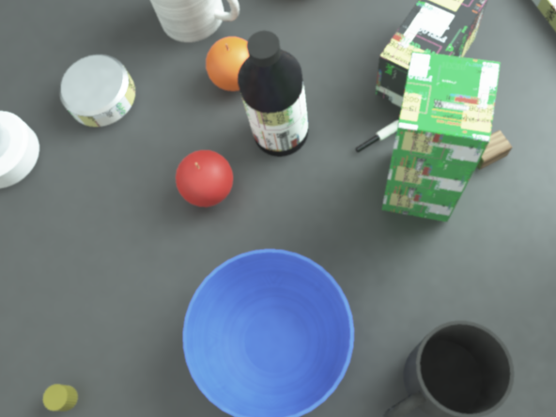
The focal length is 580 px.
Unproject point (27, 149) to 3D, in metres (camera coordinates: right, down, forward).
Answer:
(-0.292, -0.068, 0.675)

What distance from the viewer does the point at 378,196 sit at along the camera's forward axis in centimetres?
64.0

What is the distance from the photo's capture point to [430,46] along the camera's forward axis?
2.002ft

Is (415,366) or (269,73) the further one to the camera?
(269,73)

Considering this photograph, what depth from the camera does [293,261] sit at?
56.9cm

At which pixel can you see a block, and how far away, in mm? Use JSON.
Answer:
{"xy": [495, 149], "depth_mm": 620}

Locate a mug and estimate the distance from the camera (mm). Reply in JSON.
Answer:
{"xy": [192, 10], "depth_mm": 686}

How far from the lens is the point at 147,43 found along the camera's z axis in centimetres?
74.4

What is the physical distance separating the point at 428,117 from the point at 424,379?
0.262 m

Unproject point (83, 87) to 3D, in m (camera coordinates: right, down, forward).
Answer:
(-0.231, -0.143, 0.688)

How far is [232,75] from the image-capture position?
0.661 m

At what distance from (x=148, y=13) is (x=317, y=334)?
470mm

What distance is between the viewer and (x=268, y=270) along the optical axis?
587mm

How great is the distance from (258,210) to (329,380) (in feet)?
0.667

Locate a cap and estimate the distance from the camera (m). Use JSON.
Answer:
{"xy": [60, 397], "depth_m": 0.574}

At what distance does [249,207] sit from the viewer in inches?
25.63

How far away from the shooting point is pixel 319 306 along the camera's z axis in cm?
58.4

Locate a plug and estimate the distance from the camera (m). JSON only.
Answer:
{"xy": [379, 135], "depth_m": 0.654}

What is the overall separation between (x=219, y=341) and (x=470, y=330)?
0.242 metres

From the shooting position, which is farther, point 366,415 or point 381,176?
point 381,176
